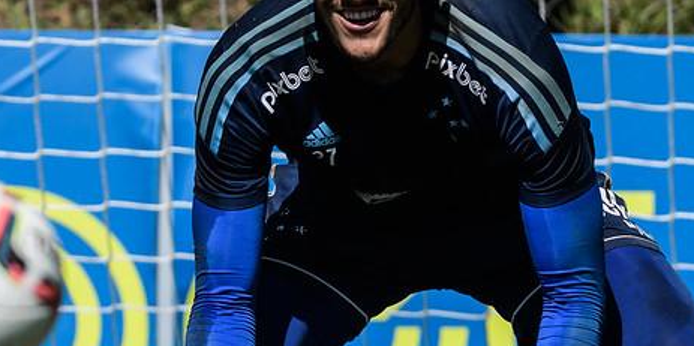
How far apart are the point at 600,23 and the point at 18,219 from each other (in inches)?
243

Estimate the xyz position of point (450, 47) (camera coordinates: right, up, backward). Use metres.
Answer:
(0.19, 0.24, -6.62)

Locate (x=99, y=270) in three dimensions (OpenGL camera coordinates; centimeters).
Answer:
(-73, -29, -1034)

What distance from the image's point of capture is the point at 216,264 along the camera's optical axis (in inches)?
276

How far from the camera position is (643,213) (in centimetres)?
1018

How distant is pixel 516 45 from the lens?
6585mm

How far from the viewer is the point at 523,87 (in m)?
6.54

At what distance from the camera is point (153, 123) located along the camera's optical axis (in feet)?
33.5

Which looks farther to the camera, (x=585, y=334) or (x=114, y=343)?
(x=114, y=343)

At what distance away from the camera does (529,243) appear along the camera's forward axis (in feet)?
22.3

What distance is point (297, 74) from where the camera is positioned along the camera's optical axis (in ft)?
22.3

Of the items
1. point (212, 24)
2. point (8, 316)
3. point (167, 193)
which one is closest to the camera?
point (8, 316)

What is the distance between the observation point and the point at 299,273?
24.6 feet

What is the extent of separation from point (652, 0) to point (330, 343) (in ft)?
17.9

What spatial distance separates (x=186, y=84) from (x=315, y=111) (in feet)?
10.9

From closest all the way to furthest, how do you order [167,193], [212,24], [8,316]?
[8,316]
[167,193]
[212,24]

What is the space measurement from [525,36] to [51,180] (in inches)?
153

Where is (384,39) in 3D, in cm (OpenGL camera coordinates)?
(7, 24, -644)

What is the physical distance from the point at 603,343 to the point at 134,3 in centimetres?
592

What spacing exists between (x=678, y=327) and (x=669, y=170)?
3247 mm

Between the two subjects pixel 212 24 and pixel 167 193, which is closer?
pixel 167 193

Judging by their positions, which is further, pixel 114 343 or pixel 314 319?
pixel 114 343

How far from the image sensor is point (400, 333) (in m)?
10.3
